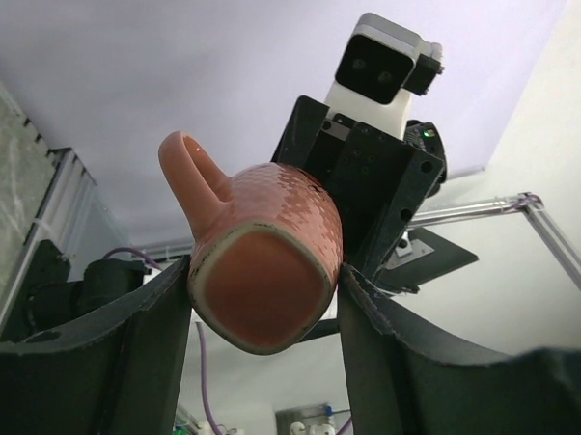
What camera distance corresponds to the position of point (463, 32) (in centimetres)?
62.8

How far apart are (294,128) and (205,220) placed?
122mm

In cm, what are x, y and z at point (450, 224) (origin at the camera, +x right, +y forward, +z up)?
(44.9, 106.8, -1.9)

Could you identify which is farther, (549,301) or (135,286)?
(549,301)

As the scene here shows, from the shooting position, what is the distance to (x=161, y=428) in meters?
0.102

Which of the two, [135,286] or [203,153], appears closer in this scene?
[203,153]

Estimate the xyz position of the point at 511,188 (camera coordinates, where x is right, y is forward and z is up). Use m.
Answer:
(0.589, 1.010, 0.077)

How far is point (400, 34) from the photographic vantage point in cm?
22.7

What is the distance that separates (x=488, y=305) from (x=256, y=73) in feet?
4.610

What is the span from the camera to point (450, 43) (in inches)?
25.20

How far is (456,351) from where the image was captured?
0.217 feet

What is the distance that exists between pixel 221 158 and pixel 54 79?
293 millimetres

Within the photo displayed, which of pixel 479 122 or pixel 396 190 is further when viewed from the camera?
pixel 479 122

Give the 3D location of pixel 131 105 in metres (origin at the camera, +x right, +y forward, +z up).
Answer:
(-0.260, 0.613, 0.183)

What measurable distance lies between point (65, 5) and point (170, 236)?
49.5cm

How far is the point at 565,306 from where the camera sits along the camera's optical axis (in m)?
1.703

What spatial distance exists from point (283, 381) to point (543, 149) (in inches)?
60.61

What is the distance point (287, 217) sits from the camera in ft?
0.394

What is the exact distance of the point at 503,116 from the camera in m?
0.803

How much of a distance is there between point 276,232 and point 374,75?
0.167 m

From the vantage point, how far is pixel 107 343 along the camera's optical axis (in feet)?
0.235

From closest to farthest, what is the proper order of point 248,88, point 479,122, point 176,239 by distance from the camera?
point 248,88
point 479,122
point 176,239

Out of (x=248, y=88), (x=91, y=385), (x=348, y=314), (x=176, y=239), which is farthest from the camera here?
(x=176, y=239)
